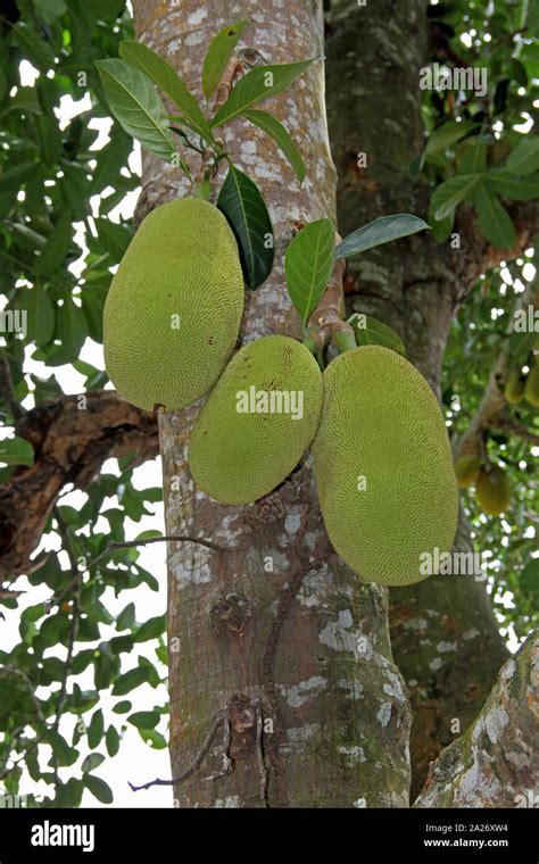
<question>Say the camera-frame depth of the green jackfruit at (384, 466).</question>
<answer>1.95m</answer>
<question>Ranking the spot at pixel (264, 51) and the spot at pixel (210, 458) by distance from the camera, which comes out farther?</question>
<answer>the spot at pixel (264, 51)</answer>
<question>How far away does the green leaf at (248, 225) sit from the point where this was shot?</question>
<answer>2.17m</answer>
